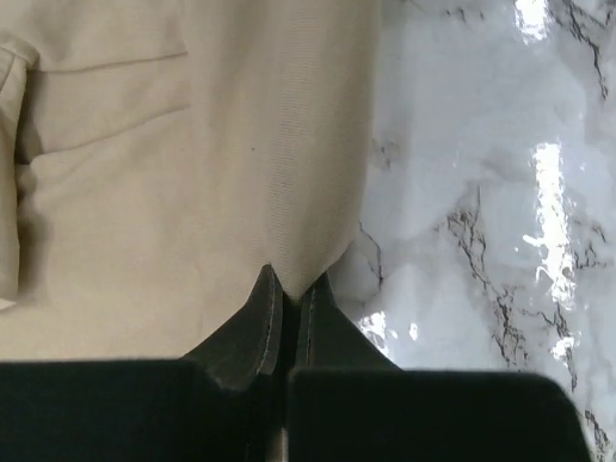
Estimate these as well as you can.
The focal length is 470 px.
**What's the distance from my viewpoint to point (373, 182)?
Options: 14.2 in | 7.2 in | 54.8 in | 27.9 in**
7.2 in

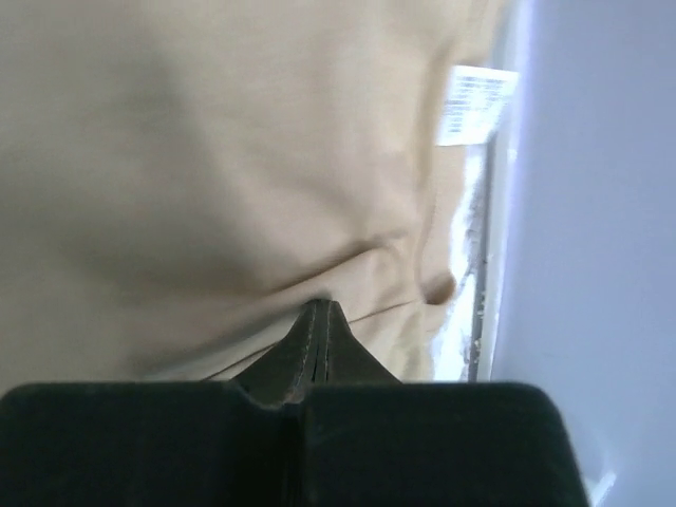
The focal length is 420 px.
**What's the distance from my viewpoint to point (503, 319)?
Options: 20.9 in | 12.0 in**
12.0 in

